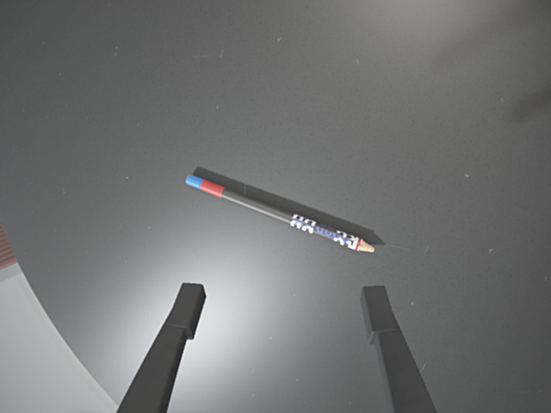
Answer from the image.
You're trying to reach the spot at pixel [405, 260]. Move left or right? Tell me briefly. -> Right, I think.
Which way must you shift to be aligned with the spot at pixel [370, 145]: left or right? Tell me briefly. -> Right.
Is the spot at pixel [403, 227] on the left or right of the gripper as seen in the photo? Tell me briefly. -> right
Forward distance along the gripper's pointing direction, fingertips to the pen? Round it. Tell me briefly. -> Estimated 8 cm.
